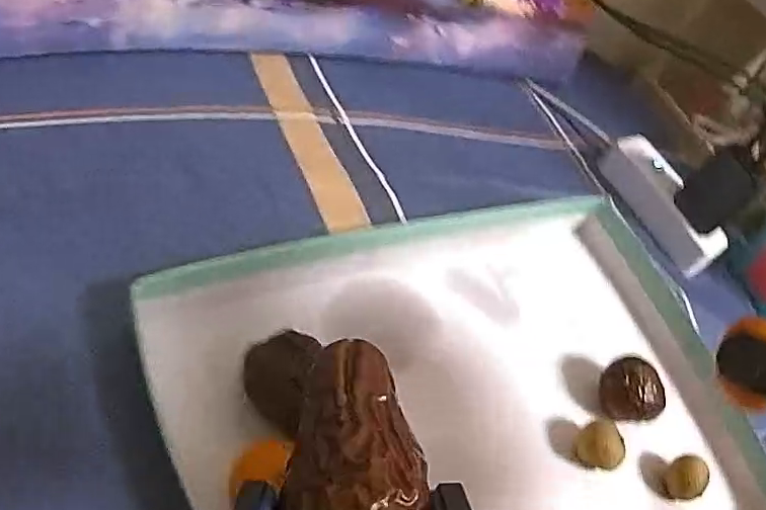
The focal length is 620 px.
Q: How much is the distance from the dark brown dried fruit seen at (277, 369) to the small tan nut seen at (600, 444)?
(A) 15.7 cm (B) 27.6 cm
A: A
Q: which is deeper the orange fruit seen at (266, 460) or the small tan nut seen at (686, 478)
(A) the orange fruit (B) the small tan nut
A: B
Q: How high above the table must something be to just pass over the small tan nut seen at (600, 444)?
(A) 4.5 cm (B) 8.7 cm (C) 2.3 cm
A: C
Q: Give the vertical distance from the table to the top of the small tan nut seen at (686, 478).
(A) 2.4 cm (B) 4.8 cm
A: A
